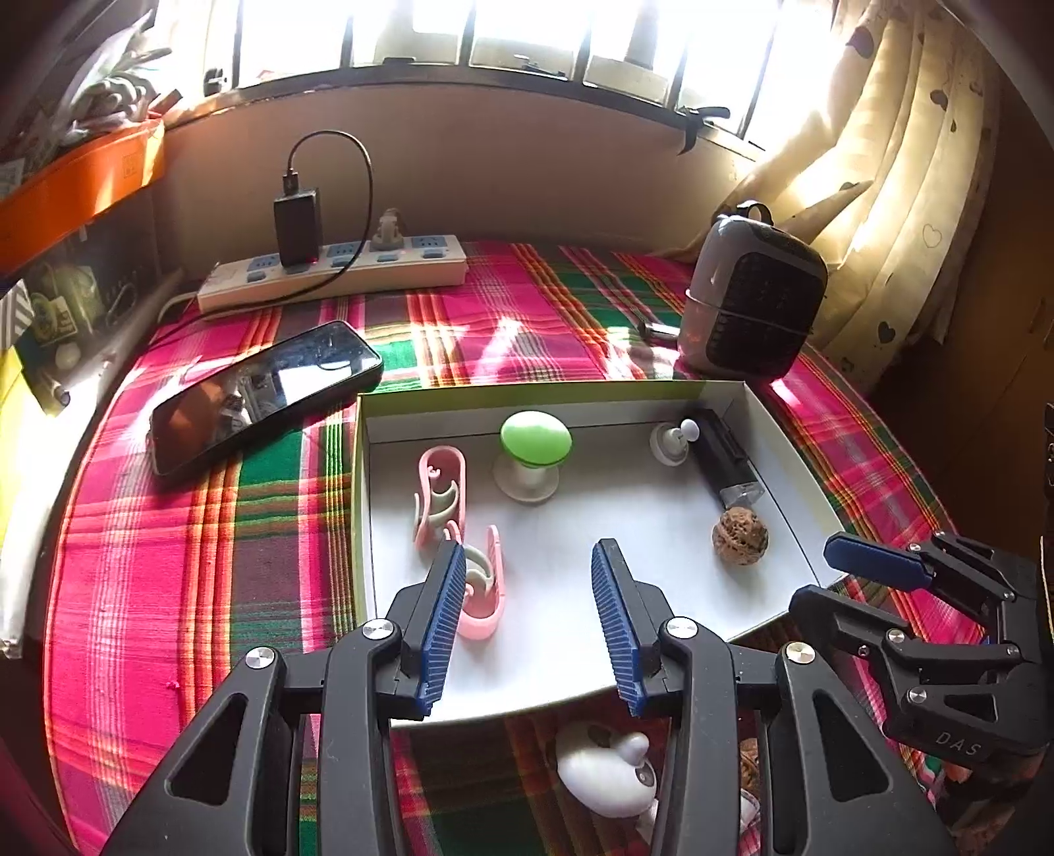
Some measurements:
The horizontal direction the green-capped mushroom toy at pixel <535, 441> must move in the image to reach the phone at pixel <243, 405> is left.
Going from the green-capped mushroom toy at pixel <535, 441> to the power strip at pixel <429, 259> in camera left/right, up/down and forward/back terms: 9.0 cm left, 16.3 cm up and 13.8 cm forward.
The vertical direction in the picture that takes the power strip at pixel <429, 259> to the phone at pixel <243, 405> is down.
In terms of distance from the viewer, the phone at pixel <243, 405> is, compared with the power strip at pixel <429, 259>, closer.
